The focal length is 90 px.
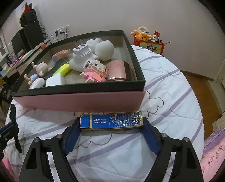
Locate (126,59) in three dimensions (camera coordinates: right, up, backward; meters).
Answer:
(0.034, 0.079, -0.175)

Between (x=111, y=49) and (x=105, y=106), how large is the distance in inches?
5.03

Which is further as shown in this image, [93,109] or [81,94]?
[93,109]

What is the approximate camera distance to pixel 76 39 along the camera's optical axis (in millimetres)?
228

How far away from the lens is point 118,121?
98 millimetres

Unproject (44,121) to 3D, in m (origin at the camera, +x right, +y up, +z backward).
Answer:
(-0.122, -0.047, -0.118)

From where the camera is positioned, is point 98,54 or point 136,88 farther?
point 98,54

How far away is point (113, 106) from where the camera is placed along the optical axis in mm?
108

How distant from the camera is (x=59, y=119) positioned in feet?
0.396

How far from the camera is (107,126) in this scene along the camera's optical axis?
96 mm

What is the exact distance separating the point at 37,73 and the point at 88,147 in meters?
0.212

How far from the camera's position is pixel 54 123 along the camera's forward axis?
116 millimetres

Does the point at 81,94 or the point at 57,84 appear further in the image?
the point at 57,84

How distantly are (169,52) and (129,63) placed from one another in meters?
1.301

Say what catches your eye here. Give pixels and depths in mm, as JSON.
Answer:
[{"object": "pink box", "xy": [83, 100], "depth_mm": 99}]

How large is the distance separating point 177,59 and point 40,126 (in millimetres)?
1642

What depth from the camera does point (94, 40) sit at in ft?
0.560

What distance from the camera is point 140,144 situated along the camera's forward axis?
93mm
